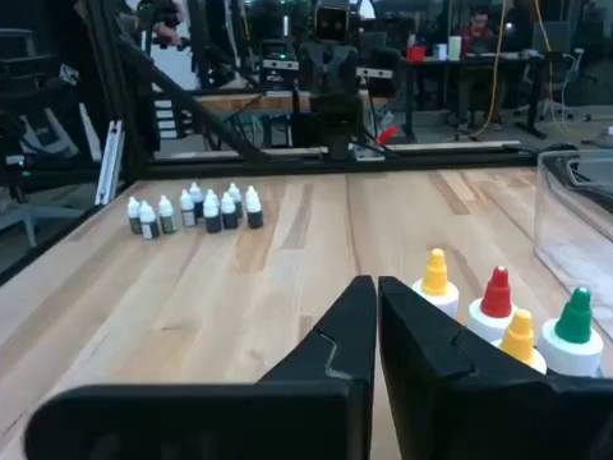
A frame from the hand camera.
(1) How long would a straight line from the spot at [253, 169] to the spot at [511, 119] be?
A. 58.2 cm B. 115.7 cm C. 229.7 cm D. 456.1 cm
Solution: D. 456.1 cm
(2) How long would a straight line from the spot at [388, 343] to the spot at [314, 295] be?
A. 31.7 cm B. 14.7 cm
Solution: A. 31.7 cm
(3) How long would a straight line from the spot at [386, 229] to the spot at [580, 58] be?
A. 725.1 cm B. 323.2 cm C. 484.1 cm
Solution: C. 484.1 cm
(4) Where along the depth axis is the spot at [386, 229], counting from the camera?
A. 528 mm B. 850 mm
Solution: A. 528 mm
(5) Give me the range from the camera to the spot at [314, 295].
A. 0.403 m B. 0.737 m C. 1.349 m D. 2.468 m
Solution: A. 0.403 m
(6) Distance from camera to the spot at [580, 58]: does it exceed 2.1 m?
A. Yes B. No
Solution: A. Yes
